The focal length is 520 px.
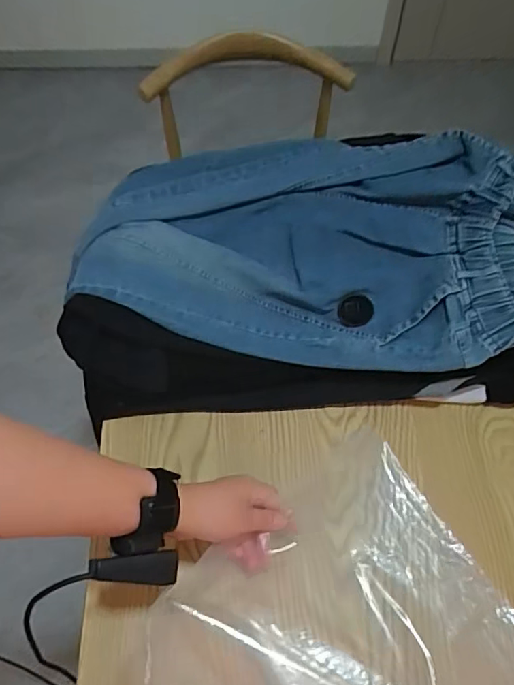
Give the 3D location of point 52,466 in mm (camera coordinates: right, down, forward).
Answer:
(-143, 86, 359)

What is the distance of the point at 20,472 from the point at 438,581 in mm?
417

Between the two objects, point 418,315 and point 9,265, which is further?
point 9,265

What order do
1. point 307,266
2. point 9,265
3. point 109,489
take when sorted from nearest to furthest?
point 109,489
point 307,266
point 9,265

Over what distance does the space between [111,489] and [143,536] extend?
0.229ft

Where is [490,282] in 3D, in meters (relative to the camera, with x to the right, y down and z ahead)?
(0.281, -0.071, 0.625)

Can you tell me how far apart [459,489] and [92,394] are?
44.6 centimetres

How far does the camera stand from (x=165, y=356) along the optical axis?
2.073ft

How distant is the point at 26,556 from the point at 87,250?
34.22 inches

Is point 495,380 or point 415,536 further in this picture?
point 495,380

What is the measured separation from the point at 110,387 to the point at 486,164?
59.3 cm

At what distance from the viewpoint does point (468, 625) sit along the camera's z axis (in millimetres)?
491

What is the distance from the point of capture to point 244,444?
1.980ft

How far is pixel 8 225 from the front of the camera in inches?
71.31

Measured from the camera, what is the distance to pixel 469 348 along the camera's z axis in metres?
0.585

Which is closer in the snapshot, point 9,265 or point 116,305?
point 116,305

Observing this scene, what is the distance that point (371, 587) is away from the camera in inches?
19.98

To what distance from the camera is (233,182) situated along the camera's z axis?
0.747 m

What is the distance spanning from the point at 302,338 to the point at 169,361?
0.541ft

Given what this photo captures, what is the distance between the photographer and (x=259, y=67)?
2206 millimetres

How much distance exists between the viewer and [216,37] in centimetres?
112.5

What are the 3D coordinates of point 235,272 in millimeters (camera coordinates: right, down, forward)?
(-27, -90, 682)

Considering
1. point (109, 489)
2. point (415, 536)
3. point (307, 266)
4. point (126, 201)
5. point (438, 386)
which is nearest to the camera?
point (109, 489)
